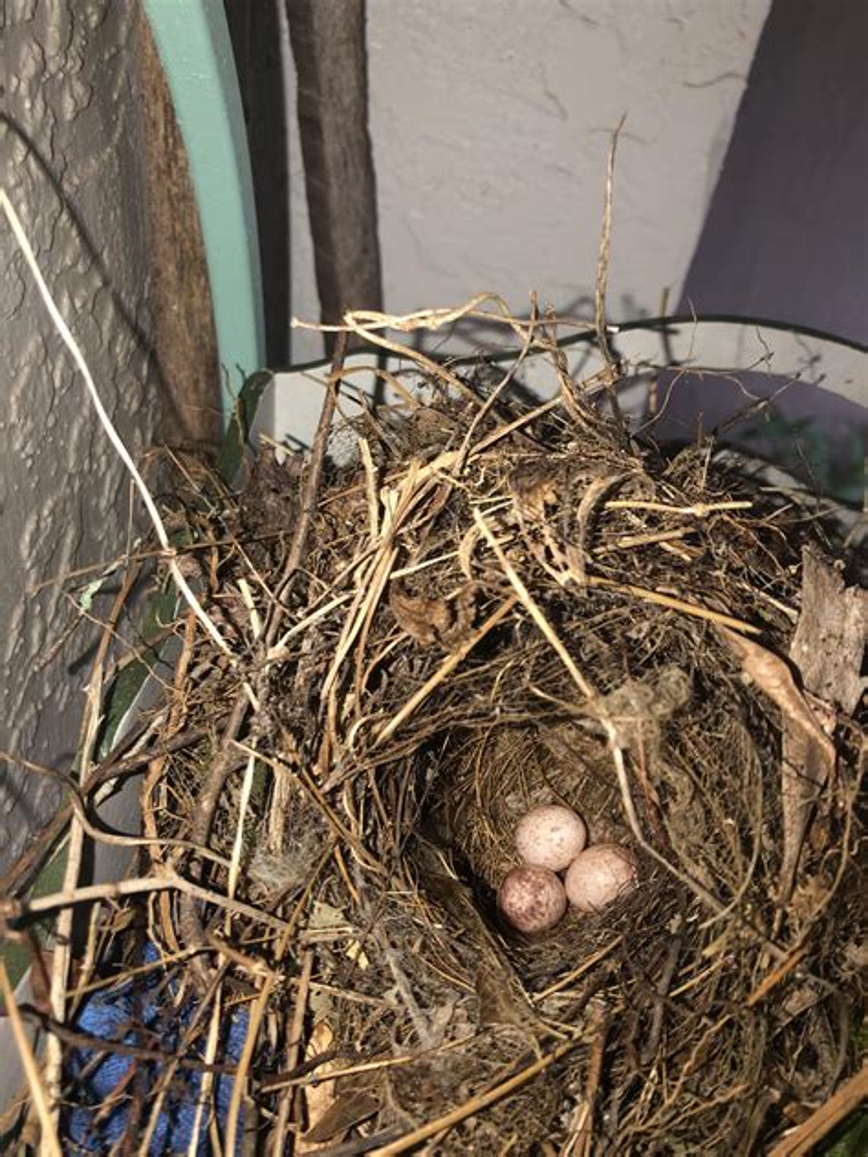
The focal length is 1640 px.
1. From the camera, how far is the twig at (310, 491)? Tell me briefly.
The depth of the twig at (310, 491) is 38.3 centimetres.
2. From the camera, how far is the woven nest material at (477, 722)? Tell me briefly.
The depth of the woven nest material at (477, 722) is 39.5 centimetres.
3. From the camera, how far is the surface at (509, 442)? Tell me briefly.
The depth of the surface at (509, 442) is 39.3 centimetres.
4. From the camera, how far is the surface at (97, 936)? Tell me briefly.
The depth of the surface at (97, 936) is 37.8 centimetres.
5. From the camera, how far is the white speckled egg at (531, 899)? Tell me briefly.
The depth of the white speckled egg at (531, 899) is 43.8 centimetres.
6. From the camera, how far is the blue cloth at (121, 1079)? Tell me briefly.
The depth of the blue cloth at (121, 1079) is 35.6 centimetres.
